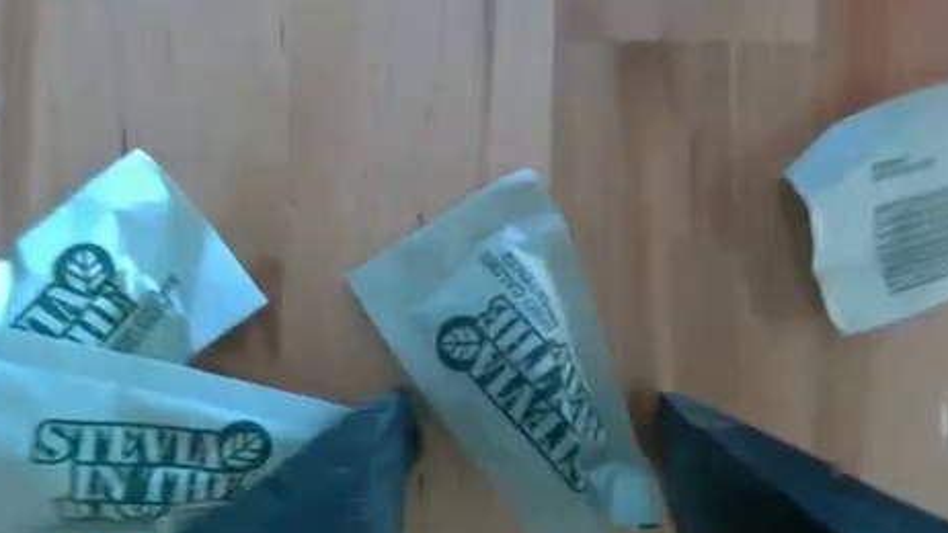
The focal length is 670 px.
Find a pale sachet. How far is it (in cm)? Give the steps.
Pixel: (472, 294)
Opposite edges: (436, 220), (631, 526)
Size in the image = sqrt((631 - 436)^2 + (526 - 220)^2) = 363 px
Physical size: about 5.6 cm
Distance from the camera = focal length * physical size / size in the image = 670 * 5.6 / 363 = 10.3 cm
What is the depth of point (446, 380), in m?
0.103
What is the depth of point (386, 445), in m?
0.089
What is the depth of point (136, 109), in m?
0.103
